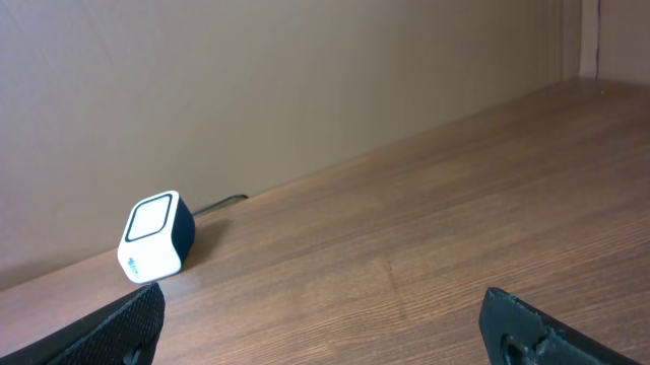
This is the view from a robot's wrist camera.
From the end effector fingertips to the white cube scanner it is 0.44 m.
